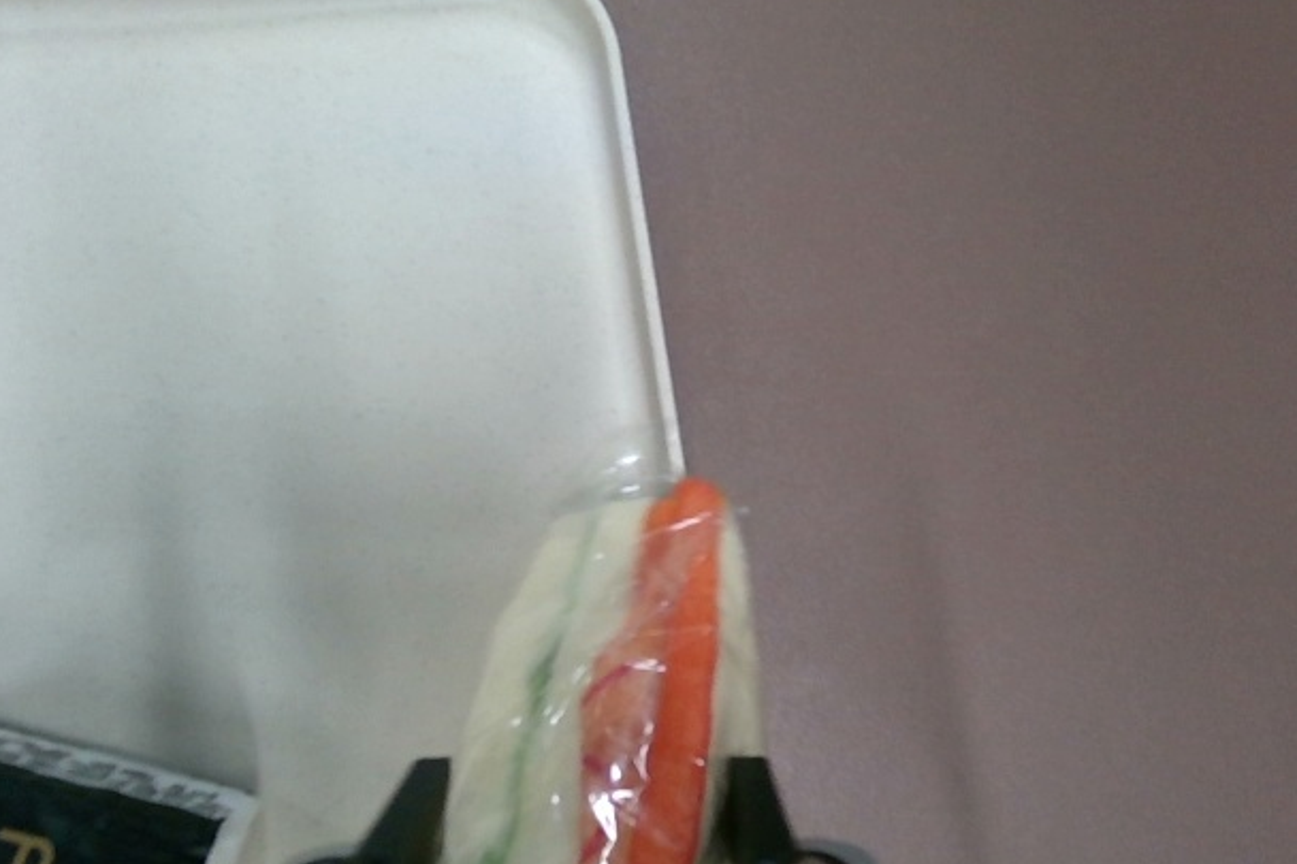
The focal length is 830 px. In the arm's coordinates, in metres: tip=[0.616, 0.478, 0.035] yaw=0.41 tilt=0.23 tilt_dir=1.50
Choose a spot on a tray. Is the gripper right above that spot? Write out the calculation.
Tray: pixel (310, 333)
Spot straight below the gripper: (597, 789)
Error right in the image ≈ -0.065 m
Error up in the image ≈ 0.100 m
Image right, in the arm's axes = (cos(yaw), sin(yaw)) = (cos(0.41), sin(0.41)) = (0.917, 0.399)
Image up, in the arm's axes = (-sin(yaw), cos(yaw)) = (-0.399, 0.917)
Move = error right * image right + error up * image up = -0.065 * (0.917, 0.399) + 0.100 * (-0.399, 0.917) = (-0.100, 0.066) m
Goal = tip + move = (0.616, 0.478) + (-0.100, 0.066) = (0.516, 0.544) m
Length of the move = sqrt((-0.100)^2 + 0.066^2) = 0.120 m
Lined up (within 0.02 m)? 0.120 >= 0.02, so no
